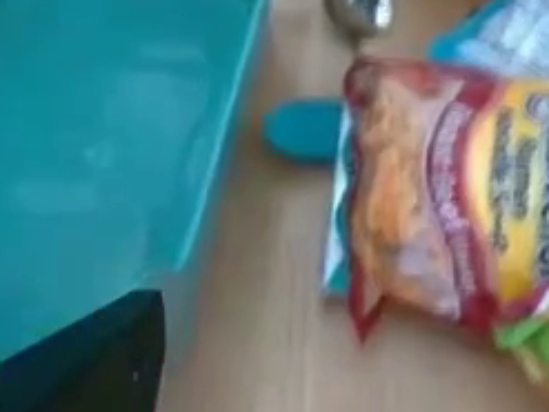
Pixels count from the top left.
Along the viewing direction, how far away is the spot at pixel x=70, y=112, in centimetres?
It's roughly 36.7 cm from the lens.

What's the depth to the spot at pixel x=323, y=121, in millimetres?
About 343 mm.

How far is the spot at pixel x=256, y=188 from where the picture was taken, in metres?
Somewhere near 0.342 m.

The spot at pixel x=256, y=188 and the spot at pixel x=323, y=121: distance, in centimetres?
Best guess: 4.5 cm.

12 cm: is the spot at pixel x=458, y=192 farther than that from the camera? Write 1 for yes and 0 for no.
1

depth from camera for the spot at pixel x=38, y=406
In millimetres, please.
Its depth is about 71 mm.

